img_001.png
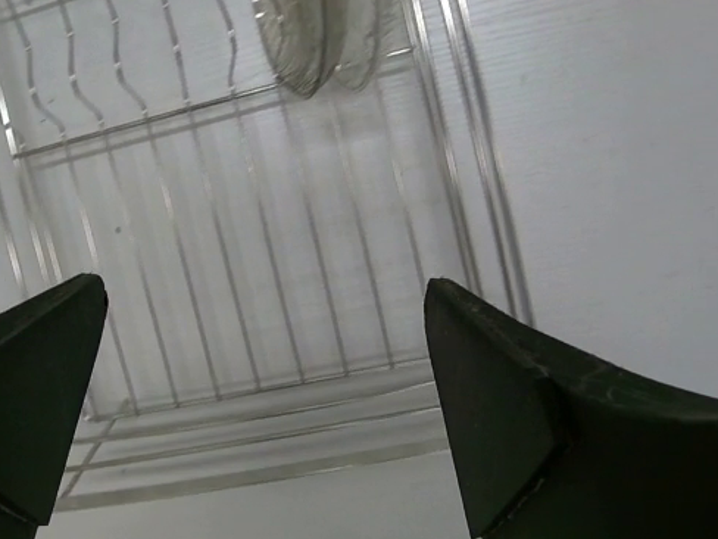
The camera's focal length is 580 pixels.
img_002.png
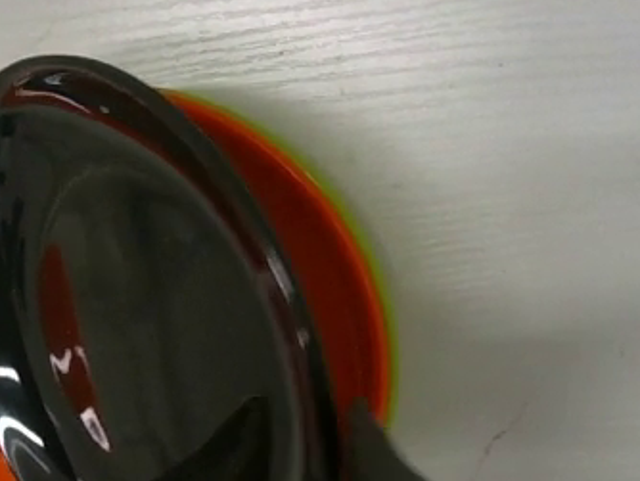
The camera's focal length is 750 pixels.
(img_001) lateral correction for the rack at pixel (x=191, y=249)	left
